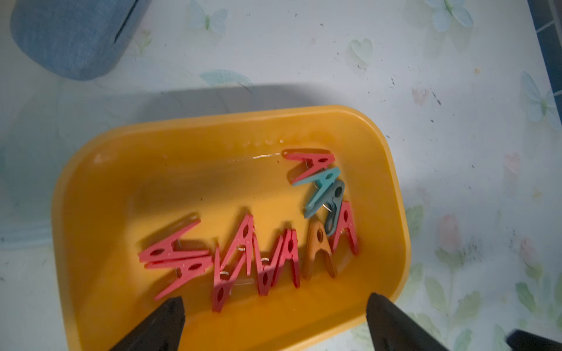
Express the location of the red peg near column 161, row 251 relative to the camera as a 3D vector in inches, with the axes being x right, y down, z forward.
Answer: (-4.0, 2.2, 7.0)
What are the coordinates, in inches, of the red A-shaped plastic clothespin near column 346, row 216 in a camera-centered frame with axes x right, y down, z forward?
Answer: (3.1, 1.2, 8.7)
